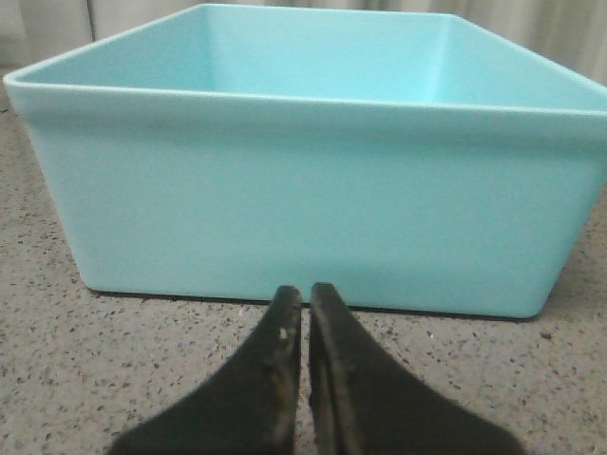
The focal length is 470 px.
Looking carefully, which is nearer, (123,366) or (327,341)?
(327,341)

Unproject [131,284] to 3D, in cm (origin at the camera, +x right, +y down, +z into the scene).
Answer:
(-8.1, 2.7, 22.3)

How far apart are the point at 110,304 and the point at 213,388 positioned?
17.7 centimetres

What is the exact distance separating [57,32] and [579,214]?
65.2 cm

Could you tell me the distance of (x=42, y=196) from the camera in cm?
31.5

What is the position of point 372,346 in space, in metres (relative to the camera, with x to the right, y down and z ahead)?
(0.012, 0.021, 0.082)

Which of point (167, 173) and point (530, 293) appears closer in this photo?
point (167, 173)

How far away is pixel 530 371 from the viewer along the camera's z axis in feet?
0.661

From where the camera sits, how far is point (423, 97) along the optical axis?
1.500 ft

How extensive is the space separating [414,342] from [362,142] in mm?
96

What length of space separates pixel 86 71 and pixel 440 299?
0.203 metres

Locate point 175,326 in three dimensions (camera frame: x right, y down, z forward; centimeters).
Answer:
(-5.8, 4.5, 21.5)

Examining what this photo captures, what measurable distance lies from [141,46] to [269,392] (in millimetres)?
279

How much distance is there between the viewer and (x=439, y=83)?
43.7 cm

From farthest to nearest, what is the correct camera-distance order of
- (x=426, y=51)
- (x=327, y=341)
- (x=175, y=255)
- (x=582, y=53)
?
(x=582, y=53), (x=426, y=51), (x=175, y=255), (x=327, y=341)

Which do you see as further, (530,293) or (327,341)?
(530,293)

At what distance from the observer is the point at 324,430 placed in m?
0.081

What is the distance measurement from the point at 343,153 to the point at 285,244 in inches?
1.99

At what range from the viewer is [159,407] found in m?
0.181

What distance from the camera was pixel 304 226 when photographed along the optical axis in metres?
0.196

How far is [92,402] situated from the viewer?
18.1 cm

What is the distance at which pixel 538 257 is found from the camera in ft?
0.649

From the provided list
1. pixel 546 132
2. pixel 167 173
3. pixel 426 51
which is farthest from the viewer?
pixel 426 51
